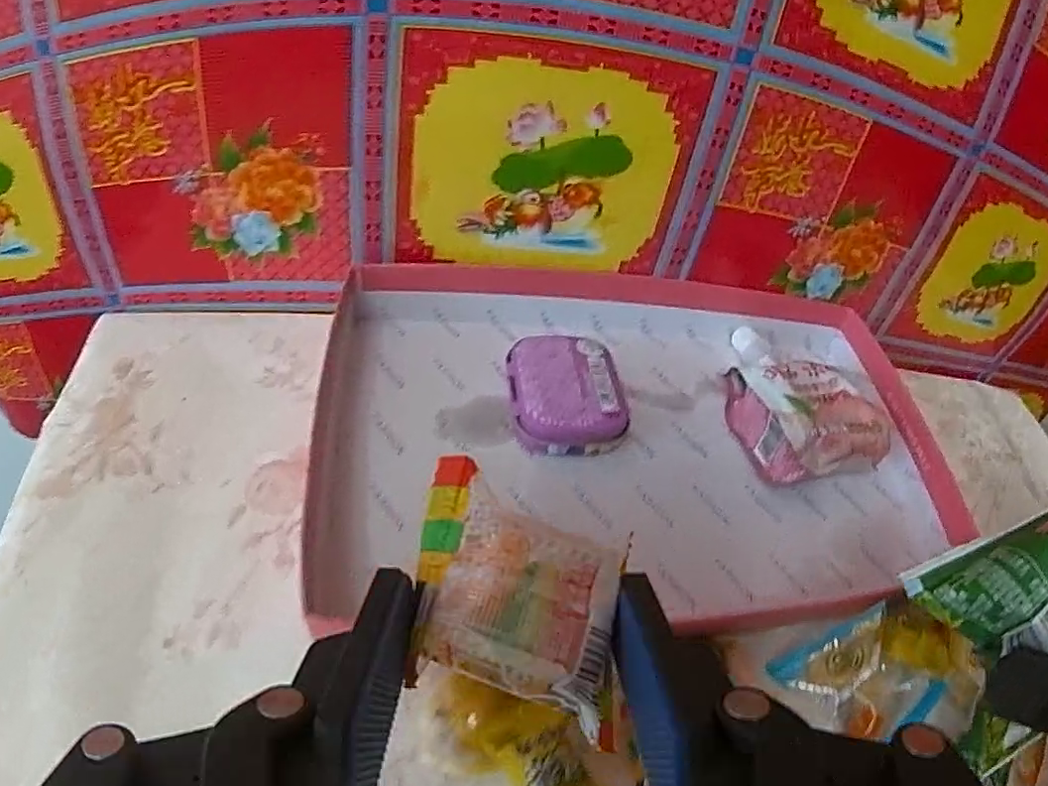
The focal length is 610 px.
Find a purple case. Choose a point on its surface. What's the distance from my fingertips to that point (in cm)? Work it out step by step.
Where the fingertips would meet: at (504, 584), depth ≈ 13.1 cm
Purple case: at (564, 396), depth ≈ 25.0 cm
Forward = object depth - fingertip depth = 25.0 - 13.1 = 11.9 cm
Right of the fingertips ≈ 2.5 cm
Down from the fingertips ≈ -4.7 cm
Total distance = √(forward² + right² + down²) = √(11.9² + 2.5² + (-4.7)²) = 13.0 cm
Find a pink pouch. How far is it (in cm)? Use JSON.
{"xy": [818, 416], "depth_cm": 24.6}
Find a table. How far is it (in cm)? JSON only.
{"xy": [156, 548], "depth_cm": 20.0}
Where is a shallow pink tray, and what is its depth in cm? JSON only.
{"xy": [324, 449], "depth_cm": 21.7}
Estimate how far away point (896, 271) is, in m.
0.289
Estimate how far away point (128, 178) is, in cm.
22.3
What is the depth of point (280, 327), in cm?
28.4
